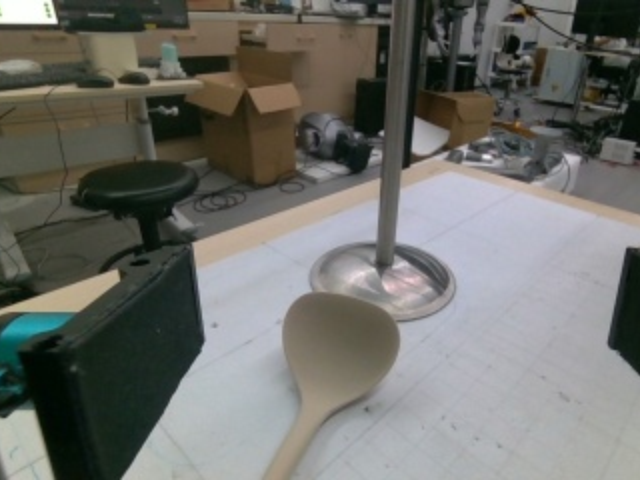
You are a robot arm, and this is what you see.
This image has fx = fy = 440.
[INFO] the beige ladle at (339,351) camera distance: 12.4 inches
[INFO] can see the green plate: No
